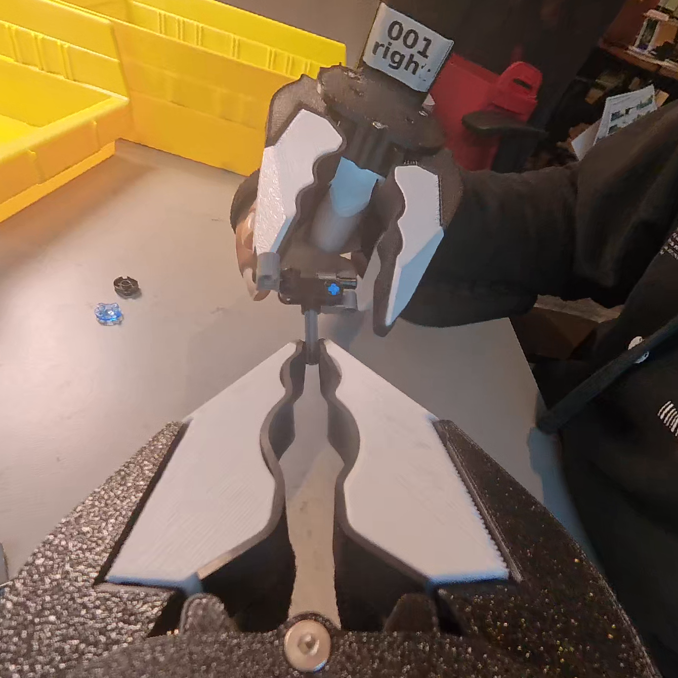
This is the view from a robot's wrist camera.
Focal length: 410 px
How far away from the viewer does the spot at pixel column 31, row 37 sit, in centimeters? The camera is 37.4 centimeters from the spot at pixel column 31, row 37.
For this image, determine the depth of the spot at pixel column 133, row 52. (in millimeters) 387 millimeters, roughly.
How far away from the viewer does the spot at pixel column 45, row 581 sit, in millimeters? Estimated at 56 millimeters.
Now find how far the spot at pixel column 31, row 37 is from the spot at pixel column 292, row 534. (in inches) Just about 18.4 inches.
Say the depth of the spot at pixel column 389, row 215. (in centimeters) Estimated at 20.3 centimeters.
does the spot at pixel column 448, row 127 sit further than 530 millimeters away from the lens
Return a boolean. true
